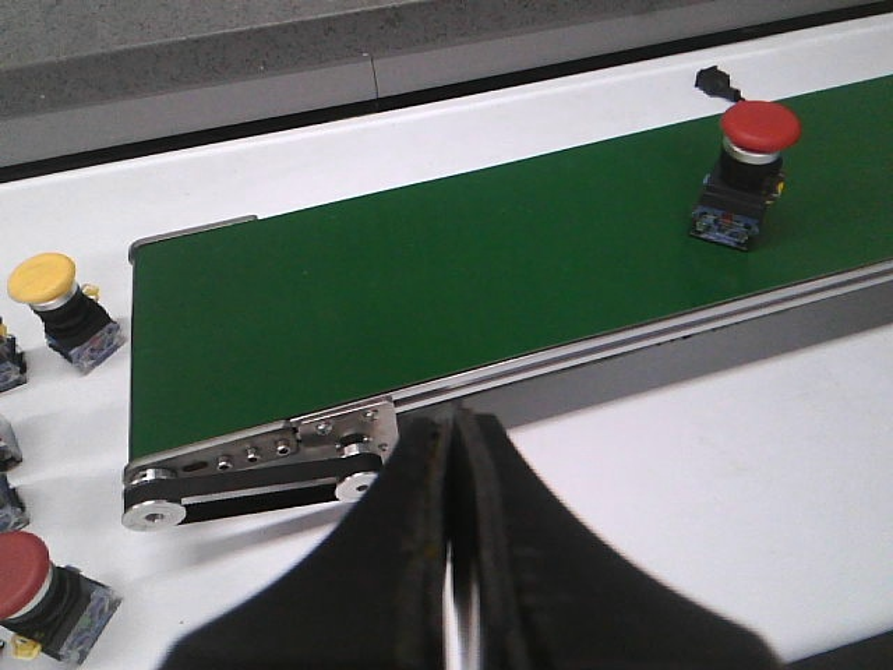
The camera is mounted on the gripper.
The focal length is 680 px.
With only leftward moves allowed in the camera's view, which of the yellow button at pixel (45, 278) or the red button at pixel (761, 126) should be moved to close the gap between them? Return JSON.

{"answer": "the red button"}

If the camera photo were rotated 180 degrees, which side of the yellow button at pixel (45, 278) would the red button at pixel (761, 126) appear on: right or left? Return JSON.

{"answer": "left"}

